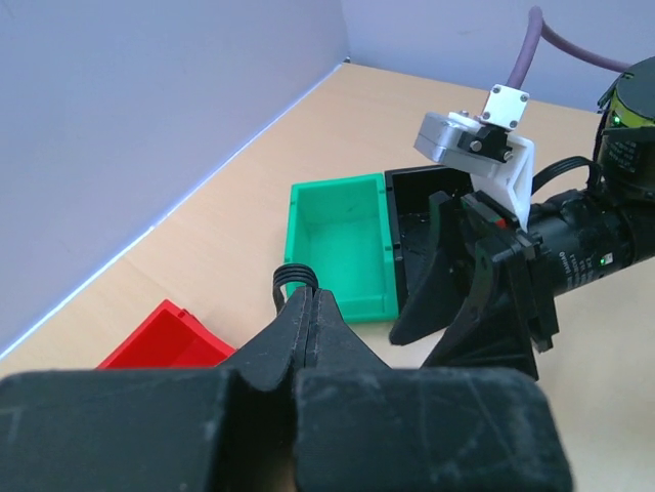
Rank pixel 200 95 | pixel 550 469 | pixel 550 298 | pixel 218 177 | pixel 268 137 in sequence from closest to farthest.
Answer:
1. pixel 550 469
2. pixel 550 298
3. pixel 200 95
4. pixel 218 177
5. pixel 268 137

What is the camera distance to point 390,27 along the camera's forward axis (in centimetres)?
76.5

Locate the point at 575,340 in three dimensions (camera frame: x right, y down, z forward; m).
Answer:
(0.255, 0.093, 0.413)

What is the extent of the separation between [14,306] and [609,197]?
66.7 centimetres

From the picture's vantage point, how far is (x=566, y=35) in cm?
59.6

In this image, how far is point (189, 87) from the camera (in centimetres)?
60.6

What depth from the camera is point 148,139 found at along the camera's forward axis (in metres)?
0.587

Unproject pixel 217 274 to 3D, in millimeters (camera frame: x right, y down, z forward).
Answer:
(-158, 31, 560)

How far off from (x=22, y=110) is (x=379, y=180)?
1.382 ft

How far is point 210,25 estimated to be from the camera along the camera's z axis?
0.591 m

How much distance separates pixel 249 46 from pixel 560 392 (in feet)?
2.154

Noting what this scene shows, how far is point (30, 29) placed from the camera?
0.428 meters

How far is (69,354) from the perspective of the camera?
522mm

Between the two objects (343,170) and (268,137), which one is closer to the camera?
(343,170)

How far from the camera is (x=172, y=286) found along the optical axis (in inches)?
22.09

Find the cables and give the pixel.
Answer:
(294, 274)

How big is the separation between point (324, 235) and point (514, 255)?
1.221 feet

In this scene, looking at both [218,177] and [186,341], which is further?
[218,177]
